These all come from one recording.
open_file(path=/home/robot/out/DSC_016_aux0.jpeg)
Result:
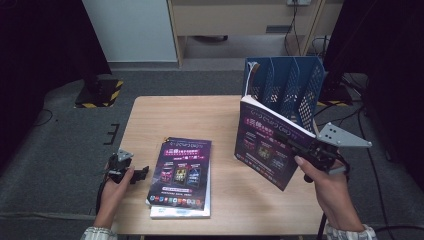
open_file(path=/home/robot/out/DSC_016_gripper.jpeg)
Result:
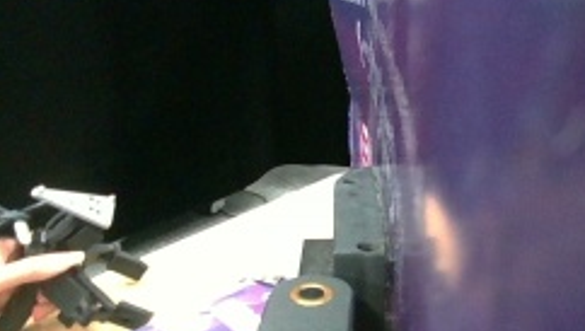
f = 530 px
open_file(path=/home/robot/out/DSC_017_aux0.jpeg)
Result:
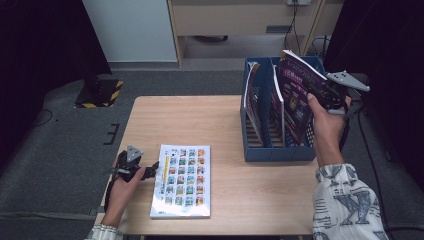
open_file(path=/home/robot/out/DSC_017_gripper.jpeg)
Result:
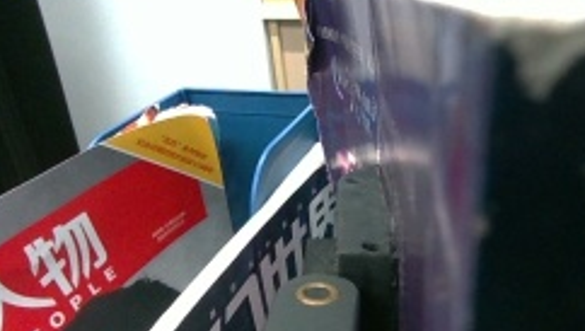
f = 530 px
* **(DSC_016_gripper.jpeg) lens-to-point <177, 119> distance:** 1.68 m
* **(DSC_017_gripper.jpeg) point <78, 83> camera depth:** 1.74 m
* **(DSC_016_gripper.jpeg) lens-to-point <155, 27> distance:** 1.54 m
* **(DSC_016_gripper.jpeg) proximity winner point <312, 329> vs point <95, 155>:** point <312, 329>
